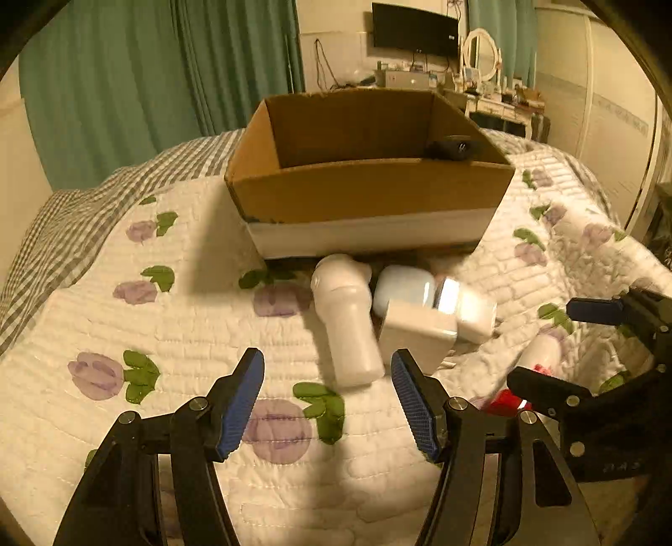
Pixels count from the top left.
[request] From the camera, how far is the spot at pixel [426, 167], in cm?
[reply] 15 cm
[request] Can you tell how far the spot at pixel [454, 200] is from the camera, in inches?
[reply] 7 in
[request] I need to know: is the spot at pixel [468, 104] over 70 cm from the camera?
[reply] yes
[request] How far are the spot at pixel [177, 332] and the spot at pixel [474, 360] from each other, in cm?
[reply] 23 cm
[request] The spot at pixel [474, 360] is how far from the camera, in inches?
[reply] 7 in
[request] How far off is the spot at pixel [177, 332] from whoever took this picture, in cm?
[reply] 18 cm
